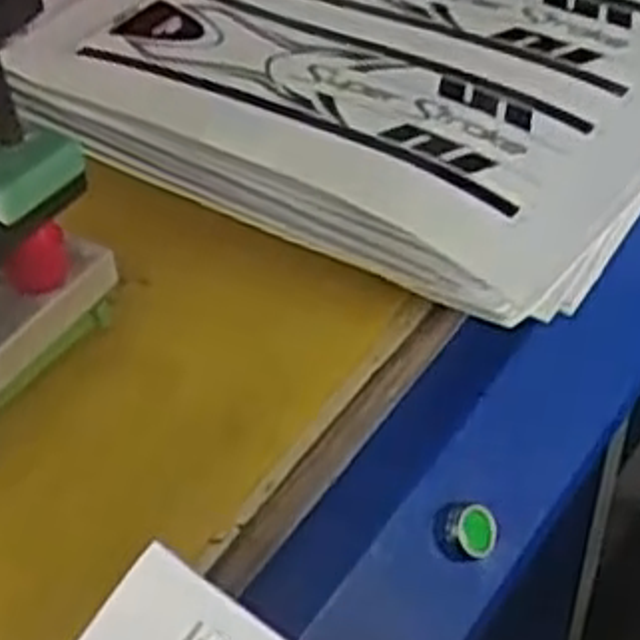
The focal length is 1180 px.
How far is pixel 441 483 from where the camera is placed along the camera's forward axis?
57.4 centimetres

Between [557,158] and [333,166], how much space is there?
0.107m

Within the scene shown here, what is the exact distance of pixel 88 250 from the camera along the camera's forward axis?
581 mm

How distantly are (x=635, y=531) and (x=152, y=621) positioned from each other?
1.299 m

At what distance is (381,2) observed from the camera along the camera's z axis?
0.690 metres

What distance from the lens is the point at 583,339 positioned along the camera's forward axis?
0.636 metres

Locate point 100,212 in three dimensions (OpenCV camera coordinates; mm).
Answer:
(-116, -56, 633)

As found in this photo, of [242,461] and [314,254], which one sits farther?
[314,254]

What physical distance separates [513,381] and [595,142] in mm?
128

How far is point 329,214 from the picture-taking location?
59.1 cm

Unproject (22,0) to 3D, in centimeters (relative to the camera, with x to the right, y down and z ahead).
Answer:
(-11.8, -12.5, 48.1)

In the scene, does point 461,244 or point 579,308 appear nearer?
point 461,244

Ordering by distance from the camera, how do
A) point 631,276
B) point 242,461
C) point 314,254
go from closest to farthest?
point 242,461 → point 314,254 → point 631,276

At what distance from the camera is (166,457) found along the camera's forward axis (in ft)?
1.757

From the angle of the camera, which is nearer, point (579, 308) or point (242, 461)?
point (242, 461)

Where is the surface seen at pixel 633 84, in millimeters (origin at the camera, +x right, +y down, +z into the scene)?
(161, -120, 640)

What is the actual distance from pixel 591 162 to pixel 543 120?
0.035 m

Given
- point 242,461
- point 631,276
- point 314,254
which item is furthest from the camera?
point 631,276

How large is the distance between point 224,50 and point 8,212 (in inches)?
8.20

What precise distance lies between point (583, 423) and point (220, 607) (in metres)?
0.290

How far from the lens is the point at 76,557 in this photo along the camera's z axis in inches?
19.70

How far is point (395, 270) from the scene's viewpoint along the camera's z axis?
1.929 feet

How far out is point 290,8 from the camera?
2.273 ft
